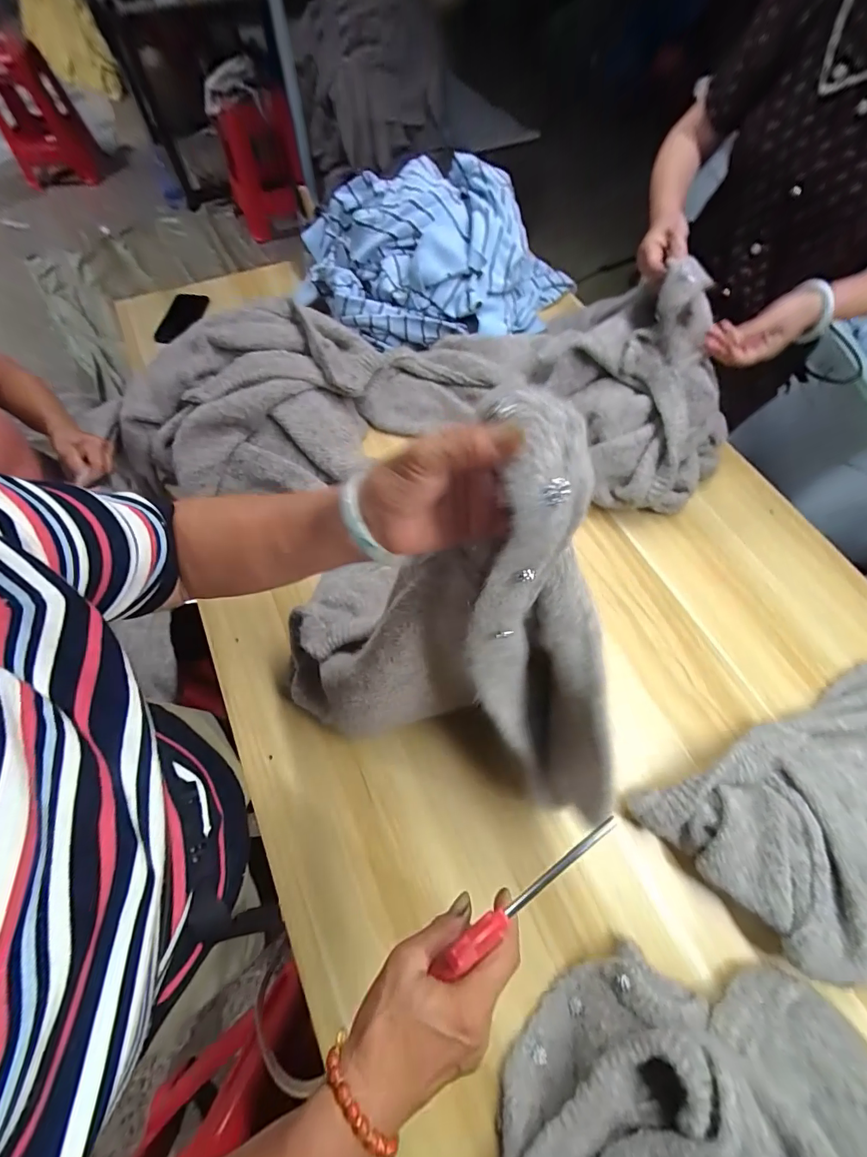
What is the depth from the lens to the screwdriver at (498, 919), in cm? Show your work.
Opposite edges: (436, 979), (615, 818)
Physical size across the view ≈ 16.8 cm
Size in pixels = sqrt((615 - 436)^2 + (979 - 818)^2) = 241 px
Focal length ≈ 420 px
Depth = focal length * physical size / size in pixels = 420 * 16.8 / 241 = 29.3 cm
